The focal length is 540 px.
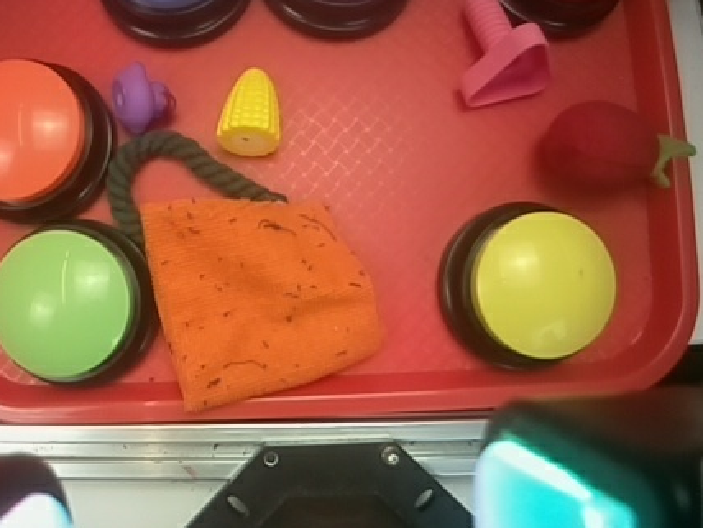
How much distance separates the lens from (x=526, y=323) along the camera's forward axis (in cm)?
26.8

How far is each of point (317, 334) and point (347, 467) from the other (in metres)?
0.067

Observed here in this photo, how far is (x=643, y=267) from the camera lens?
316mm

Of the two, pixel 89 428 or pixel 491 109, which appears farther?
pixel 491 109

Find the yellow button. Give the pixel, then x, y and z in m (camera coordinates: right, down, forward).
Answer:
(539, 282), at (0.090, 0.009, 0.268)

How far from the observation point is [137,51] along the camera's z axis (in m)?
0.290

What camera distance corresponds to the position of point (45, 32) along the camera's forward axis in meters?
0.284

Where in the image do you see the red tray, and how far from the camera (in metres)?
(409, 173), 0.302 metres

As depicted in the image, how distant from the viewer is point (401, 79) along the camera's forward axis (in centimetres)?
30.7

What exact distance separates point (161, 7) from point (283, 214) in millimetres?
125

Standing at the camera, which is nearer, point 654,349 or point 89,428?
point 89,428

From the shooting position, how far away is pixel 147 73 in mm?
289

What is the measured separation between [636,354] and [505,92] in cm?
15.9

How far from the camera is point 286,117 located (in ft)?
0.971

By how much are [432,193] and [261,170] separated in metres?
0.093

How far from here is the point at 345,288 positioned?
26.9 cm

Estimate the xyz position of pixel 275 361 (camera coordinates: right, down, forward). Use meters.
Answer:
(-0.037, 0.047, 0.261)

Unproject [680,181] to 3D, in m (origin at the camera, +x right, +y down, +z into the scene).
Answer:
(0.179, -0.045, 0.308)
